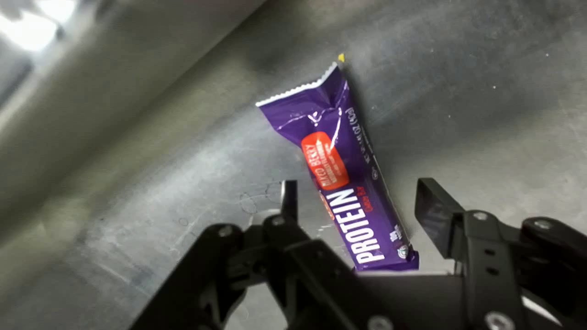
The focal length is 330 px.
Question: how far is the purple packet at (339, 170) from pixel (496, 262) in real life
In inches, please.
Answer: Best guess: 4.1 in.

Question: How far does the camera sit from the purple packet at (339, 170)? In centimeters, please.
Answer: Estimated at 18.7 cm.

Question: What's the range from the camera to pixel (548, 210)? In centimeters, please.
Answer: About 20.0 cm.

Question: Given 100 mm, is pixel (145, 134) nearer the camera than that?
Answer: no

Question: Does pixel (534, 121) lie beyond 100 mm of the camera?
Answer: yes

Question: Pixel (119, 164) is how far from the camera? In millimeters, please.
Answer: Roughly 230 mm from the viewpoint.

